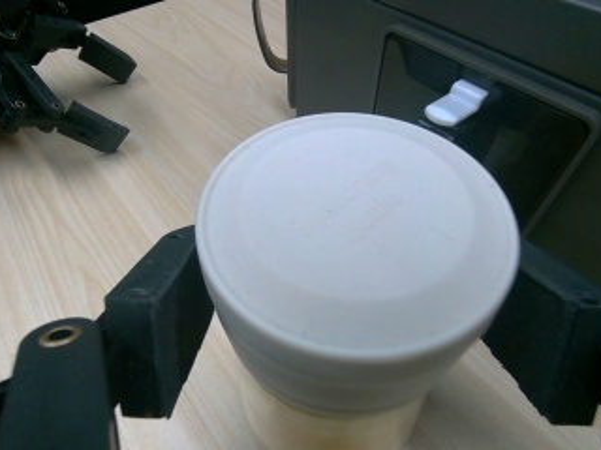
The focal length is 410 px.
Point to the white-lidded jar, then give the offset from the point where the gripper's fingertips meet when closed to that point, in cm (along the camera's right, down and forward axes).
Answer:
(355, 263), offset (-0.1, -0.1, -5.1)

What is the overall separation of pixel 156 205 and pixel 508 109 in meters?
0.19

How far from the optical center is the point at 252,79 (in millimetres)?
325

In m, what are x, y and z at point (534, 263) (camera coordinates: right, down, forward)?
(0.045, 0.007, 0.078)

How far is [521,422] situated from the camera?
0.17 meters

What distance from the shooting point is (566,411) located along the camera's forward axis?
0.07m

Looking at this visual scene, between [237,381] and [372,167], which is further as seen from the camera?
[237,381]

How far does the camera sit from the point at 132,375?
0.227 feet

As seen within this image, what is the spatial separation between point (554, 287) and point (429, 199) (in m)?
0.03

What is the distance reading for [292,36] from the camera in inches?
8.11

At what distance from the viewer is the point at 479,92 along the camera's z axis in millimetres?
132

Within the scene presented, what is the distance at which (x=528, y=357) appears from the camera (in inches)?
2.98

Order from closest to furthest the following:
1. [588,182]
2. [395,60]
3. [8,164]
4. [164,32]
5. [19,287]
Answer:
1. [588,182]
2. [395,60]
3. [19,287]
4. [8,164]
5. [164,32]

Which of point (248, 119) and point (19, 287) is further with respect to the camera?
point (248, 119)

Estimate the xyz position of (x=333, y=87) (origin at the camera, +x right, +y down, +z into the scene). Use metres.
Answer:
(0.016, -0.068, 0.199)

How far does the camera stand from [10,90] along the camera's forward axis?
0.716ft

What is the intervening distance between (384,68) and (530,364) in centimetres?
12.3

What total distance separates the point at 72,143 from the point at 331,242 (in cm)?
27.8
